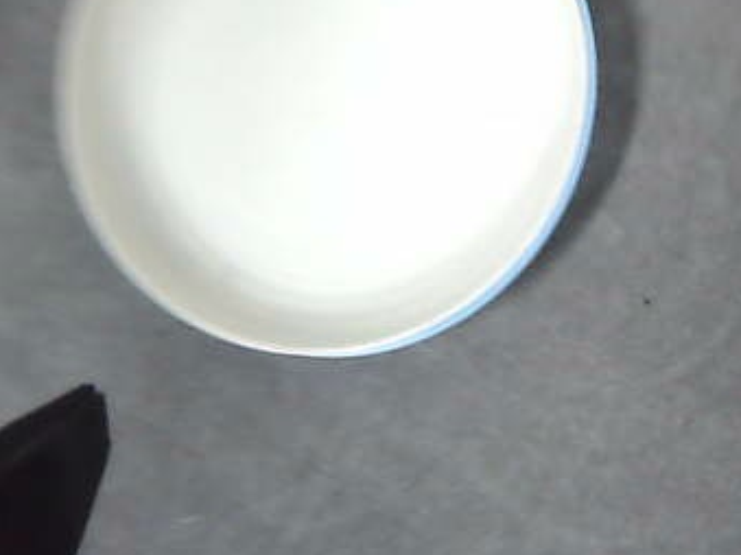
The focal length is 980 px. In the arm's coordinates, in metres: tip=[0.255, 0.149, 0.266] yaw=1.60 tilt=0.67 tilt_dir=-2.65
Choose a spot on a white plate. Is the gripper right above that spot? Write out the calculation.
White plate: at (324, 79)
Spot straight below the gripper: (692, 406)
Error right in the image ~ -0.135 m
Error up in the image ~ 0.123 m
Image right, in the arm's axes = (cos(yaw), sin(yaw)) = (cos(1.60), sin(1.60)) = (-0.029, 1.000)
Image up, in the arm's axes = (-sin(yaw), cos(yaw)) = (-1.000, -0.029)
Move = error right * image right + error up * image up = -0.135 * (-0.029, 1.000) + 0.123 * (-1.000, -0.029) = (-0.119, -0.139) m
Target = tip + move = (0.255, 0.149) + (-0.119, -0.139) = (0.136, 0.010) m
Distance to move = sqrt((-0.119)**2 + (-0.139)**2) = 0.183 m
Lined up (within 0.02 m)? 0.183 >= 0.02, so no
